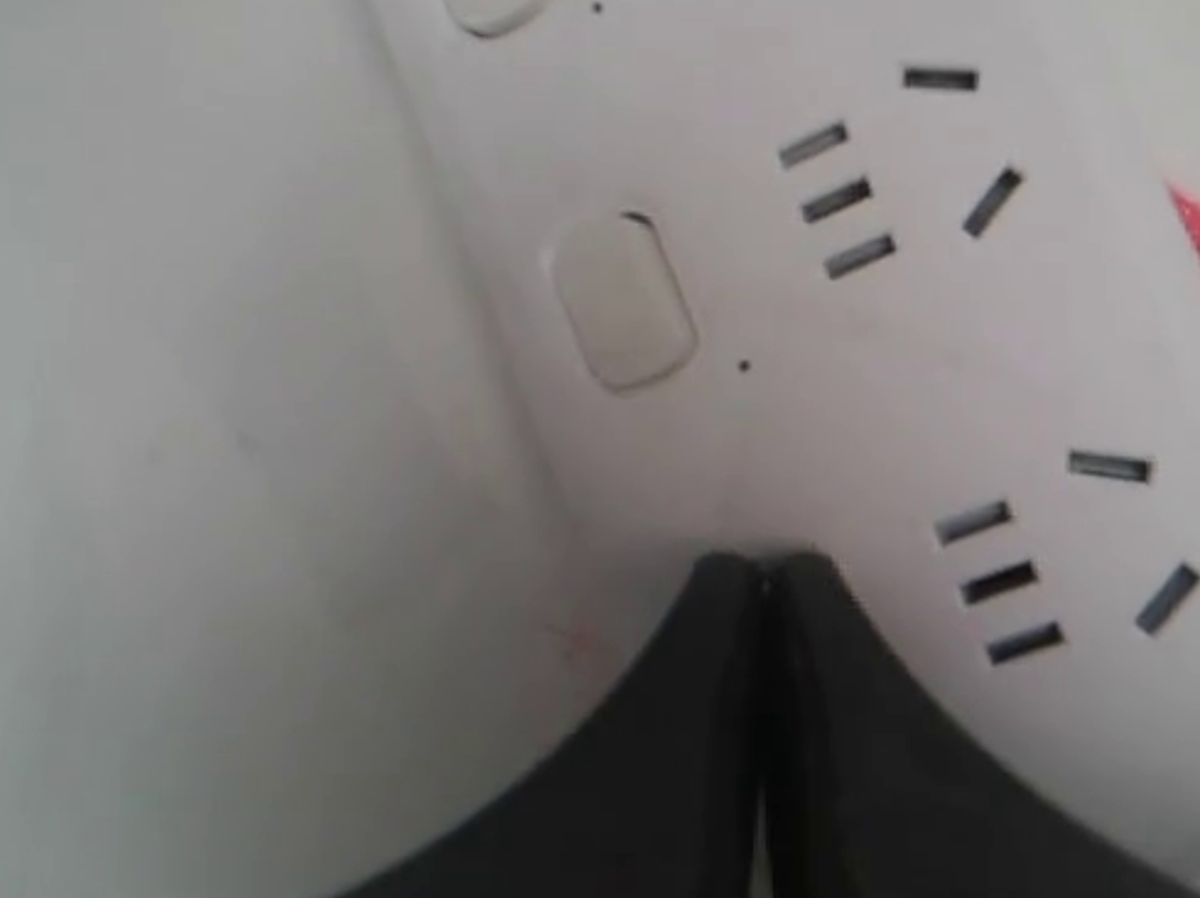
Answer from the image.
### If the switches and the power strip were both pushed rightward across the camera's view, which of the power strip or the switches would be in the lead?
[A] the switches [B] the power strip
[B] the power strip

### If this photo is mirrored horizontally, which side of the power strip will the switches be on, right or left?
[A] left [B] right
[B] right

